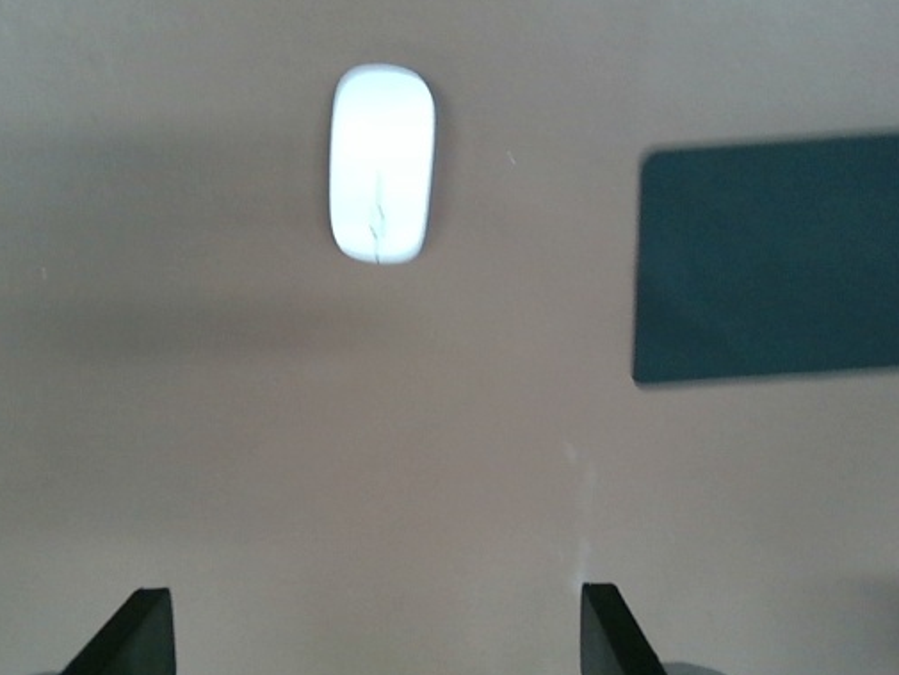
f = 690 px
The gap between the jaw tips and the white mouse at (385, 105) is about 29.4 cm.
